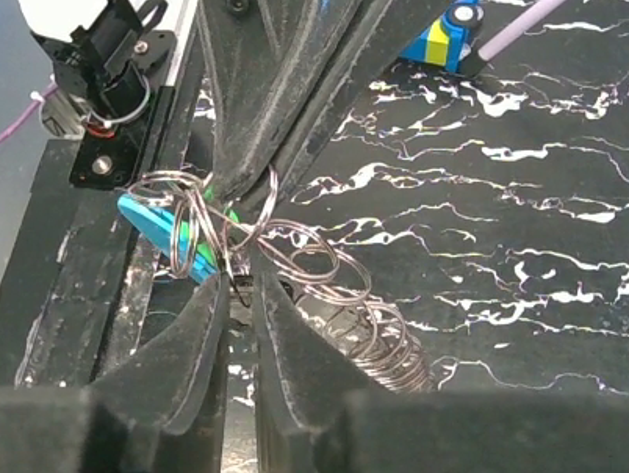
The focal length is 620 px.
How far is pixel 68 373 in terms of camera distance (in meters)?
0.516

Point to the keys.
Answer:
[158,226]

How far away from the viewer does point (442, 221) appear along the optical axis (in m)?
0.527

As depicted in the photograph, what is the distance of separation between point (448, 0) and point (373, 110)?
43.2cm

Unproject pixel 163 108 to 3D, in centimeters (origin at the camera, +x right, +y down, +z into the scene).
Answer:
(-15.7, -13.2, 61.8)

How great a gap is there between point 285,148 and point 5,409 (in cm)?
11.6

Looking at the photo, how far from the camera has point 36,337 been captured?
20.84 inches

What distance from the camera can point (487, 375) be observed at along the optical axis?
47.2 cm

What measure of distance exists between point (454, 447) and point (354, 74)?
0.123m

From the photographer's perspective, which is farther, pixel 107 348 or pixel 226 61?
pixel 107 348

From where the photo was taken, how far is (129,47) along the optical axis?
21.05 inches

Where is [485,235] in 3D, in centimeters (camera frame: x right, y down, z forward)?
(13.8, -0.1, 51.7)

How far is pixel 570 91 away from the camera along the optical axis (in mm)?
563

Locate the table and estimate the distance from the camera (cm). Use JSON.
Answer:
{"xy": [559, 215], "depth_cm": 51.7}

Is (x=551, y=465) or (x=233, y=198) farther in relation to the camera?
(x=233, y=198)

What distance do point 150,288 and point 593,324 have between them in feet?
1.164

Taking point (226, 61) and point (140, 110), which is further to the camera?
point (140, 110)

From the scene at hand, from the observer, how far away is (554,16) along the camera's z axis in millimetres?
600

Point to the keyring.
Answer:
(293,256)

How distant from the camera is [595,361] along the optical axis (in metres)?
0.468
